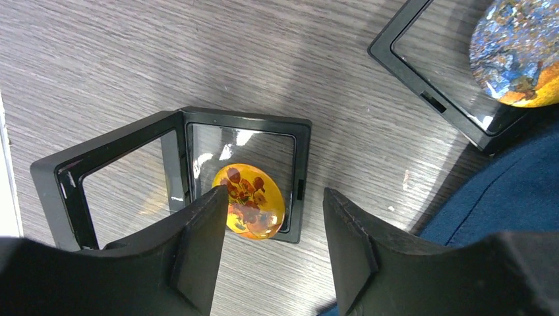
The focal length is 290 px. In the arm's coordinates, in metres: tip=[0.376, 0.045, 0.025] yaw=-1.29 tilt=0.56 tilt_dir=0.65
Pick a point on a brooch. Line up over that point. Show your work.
Brooch: pixel (249, 201)
Going straight down, the gripper lands at: (273, 193)
Offset right in the picture ≈ -0.011 m
Offset up in the picture ≈ -0.002 m
Picture right, in the arm's axes = (cos(yaw), sin(yaw)) = (cos(-1.29), sin(-1.29)) = (0.277, -0.961)
Picture up, in the arm's axes = (-sin(yaw), cos(yaw)) = (0.961, 0.277)
Move = offset right × picture right + offset up × picture up = -0.011 × (0.277, -0.961) + (-0.002) × (0.961, 0.277) = (-0.005, 0.010) m
Target = tip + move = (0.376, 0.045) + (-0.005, 0.010) = (0.371, 0.055) m
Length of the move = √((-0.005)² + 0.010²) = 0.011 m
Lined up before the move (within 0.02 m)? 0.011 < 0.02, so yes
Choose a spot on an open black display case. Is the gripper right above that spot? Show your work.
Open black display case: pixel (303, 158)
Going straight down, the gripper lands at: (273, 193)
Offset right in the picture ≈ 0.015 m
Offset up in the picture ≈ 0.019 m
Picture right, in the arm's axes = (cos(yaw), sin(yaw)) = (cos(-1.29), sin(-1.29)) = (0.277, -0.961)
Picture up, in the arm's axes = (-sin(yaw), cos(yaw)) = (0.961, 0.277)
Move = offset right × picture right + offset up × picture up = 0.015 × (0.277, -0.961) + 0.019 × (0.961, 0.277) = (0.022, -0.009) m
Target = tip + move = (0.376, 0.045) + (0.022, -0.009) = (0.398, 0.036) m
Length of the move = √(0.022² + (-0.009)²) = 0.024 m
Lined up (within 0.02 m)? 0.024 ≥ 0.02, so no
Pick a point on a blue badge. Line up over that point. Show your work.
Blue badge: pixel (517, 46)
Going straight down, the gripper lands at: (273, 193)
Offset right in the picture ≈ 0.088 m
Offset up in the picture ≈ 0.071 m
Picture right, in the arm's axes = (cos(yaw), sin(yaw)) = (cos(-1.29), sin(-1.29)) = (0.277, -0.961)
Picture up, in the arm's axes = (-sin(yaw), cos(yaw)) = (0.961, 0.277)
Move = offset right × picture right + offset up × picture up = 0.088 × (0.277, -0.961) + 0.071 × (0.961, 0.277) = (0.093, -0.065) m
Target = tip + move = (0.376, 0.045) + (0.093, -0.065) = (0.469, -0.020) m
Length of the move = √(0.093² + (-0.065)²) = 0.113 m
Lined up before the move (within 0.02 m)? 0.113 ≥ 0.02, so no
